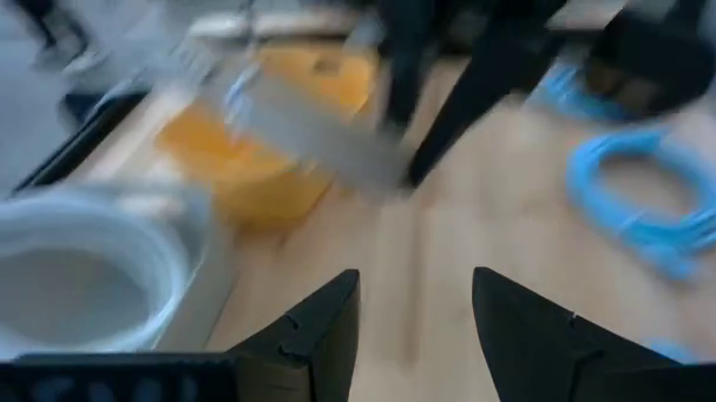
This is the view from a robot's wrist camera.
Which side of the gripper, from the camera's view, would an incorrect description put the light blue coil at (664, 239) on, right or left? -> Left
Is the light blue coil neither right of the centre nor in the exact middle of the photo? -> No
